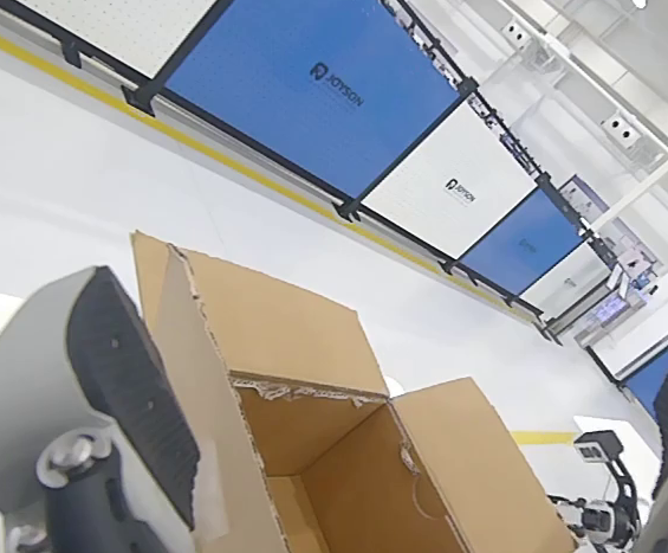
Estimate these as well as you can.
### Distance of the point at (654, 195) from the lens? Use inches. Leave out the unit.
251

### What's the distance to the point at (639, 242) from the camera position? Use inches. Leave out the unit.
238

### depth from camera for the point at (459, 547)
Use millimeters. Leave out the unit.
545

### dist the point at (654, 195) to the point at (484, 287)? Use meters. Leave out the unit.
3.07

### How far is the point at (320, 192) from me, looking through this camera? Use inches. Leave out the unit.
136

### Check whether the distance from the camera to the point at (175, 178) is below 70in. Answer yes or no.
No.

